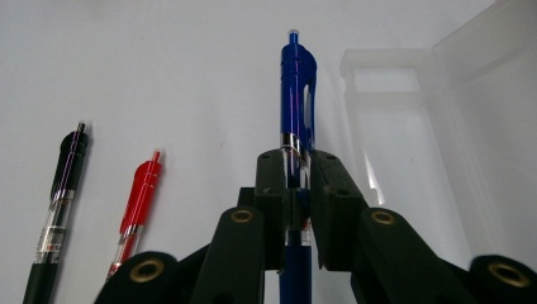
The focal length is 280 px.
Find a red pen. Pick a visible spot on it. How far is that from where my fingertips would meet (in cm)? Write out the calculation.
Where the fingertips would meet: pixel (289, 167), depth ≈ 11.2 cm
Red pen: pixel (148, 171), depth ≈ 18.8 cm
Forward = object depth - fingertip depth = 18.8 - 11.2 = 7.6 cm
Right of the fingertips ≈ -9.0 cm
Down from the fingertips ≈ 0.7 cm
Total distance = √(forward² + right² + down²) = √(7.6² + (-9.0)² + 0.7²) = 11.8 cm
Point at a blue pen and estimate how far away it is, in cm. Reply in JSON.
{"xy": [299, 65], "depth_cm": 10.7}
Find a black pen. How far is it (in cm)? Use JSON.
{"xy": [74, 146], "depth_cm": 19.3}
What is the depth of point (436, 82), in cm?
23.0
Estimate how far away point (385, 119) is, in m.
0.220
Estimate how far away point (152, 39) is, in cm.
24.4
